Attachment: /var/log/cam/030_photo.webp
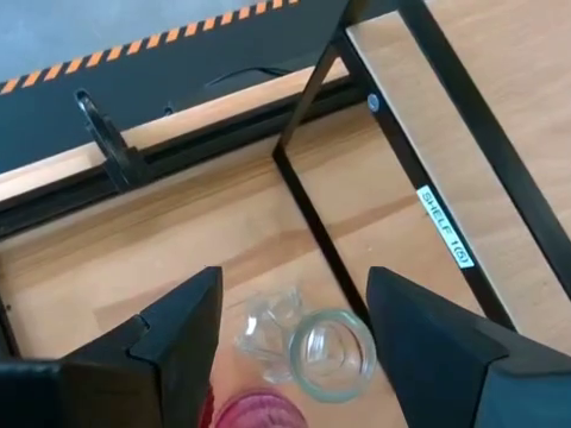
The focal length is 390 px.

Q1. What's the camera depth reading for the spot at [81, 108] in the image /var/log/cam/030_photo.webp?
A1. ~0.244 m

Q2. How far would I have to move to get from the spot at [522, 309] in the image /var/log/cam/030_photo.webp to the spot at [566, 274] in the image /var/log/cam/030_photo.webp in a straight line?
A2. ~0.036 m

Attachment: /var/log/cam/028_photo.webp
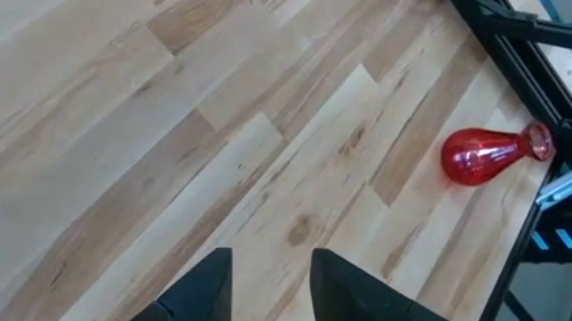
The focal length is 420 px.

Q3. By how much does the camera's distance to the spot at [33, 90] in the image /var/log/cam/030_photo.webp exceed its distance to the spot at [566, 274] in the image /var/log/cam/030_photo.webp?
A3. ~0.982 m

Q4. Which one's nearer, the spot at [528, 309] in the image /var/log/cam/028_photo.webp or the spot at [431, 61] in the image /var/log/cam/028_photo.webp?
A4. The spot at [431, 61] in the image /var/log/cam/028_photo.webp

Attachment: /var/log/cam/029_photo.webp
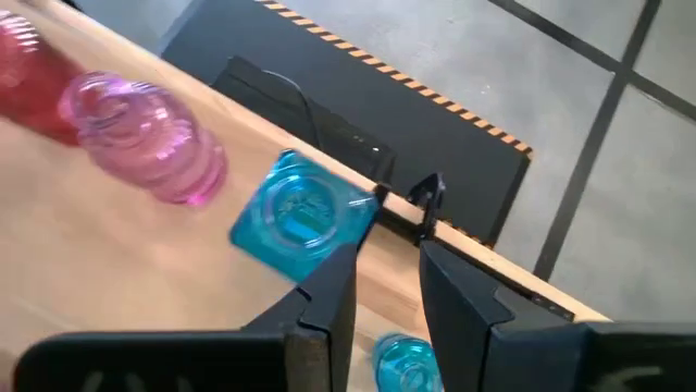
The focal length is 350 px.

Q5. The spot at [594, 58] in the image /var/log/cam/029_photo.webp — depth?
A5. ~1.599 m

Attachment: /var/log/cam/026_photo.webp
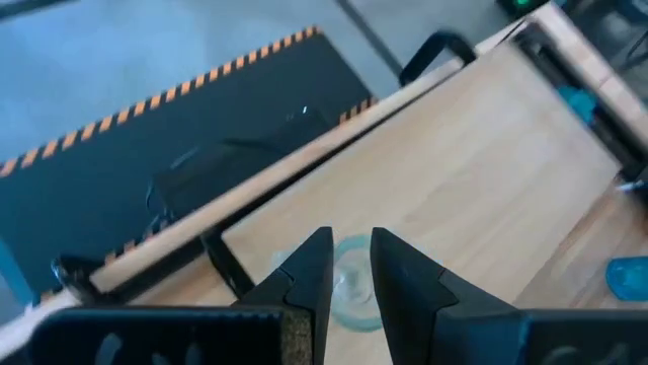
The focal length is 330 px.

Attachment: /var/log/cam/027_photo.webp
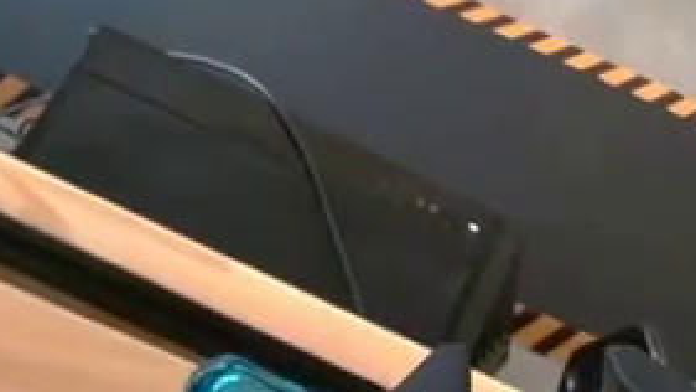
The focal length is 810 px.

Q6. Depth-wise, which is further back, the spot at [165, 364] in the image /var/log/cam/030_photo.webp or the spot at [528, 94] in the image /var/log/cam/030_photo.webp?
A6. The spot at [528, 94] in the image /var/log/cam/030_photo.webp

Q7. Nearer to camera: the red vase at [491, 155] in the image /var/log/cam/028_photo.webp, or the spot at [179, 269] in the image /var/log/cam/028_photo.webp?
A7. The spot at [179, 269] in the image /var/log/cam/028_photo.webp

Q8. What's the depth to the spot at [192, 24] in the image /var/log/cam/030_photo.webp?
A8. ~1.282 m

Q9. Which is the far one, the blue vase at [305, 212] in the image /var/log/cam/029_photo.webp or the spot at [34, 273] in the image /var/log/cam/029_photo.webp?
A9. The spot at [34, 273] in the image /var/log/cam/029_photo.webp

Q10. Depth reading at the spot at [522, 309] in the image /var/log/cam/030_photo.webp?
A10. ~0.152 m

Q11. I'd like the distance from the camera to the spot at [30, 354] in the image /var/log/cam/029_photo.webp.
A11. ~0.034 m

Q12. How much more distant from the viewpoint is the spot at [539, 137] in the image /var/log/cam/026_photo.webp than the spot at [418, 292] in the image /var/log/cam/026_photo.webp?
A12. ~0.286 m

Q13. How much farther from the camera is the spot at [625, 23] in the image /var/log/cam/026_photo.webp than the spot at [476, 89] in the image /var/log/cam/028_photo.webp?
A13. 1.553 m

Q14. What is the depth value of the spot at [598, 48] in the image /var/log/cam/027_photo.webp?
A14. ~1.372 m

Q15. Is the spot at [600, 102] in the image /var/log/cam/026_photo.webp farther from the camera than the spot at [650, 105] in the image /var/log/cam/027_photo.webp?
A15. No

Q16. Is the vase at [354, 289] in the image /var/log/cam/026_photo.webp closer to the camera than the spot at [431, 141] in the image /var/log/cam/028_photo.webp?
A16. Yes

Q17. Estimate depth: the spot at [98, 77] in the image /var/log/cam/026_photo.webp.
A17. ~1.268 m

